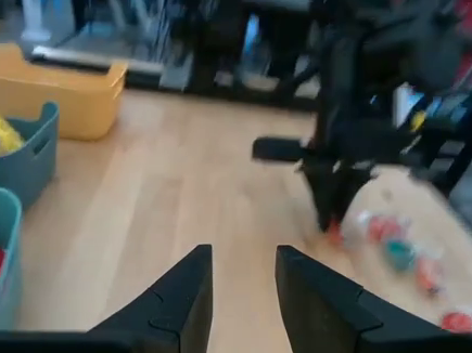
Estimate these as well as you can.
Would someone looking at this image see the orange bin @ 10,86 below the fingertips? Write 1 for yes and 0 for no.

0

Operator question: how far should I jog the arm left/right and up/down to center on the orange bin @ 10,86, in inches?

left by 10.6 inches and up by 1.6 inches

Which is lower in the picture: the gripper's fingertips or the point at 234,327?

the point at 234,327

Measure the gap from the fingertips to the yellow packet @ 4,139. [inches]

approximately 13.8 inches

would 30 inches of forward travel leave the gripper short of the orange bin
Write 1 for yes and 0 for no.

0

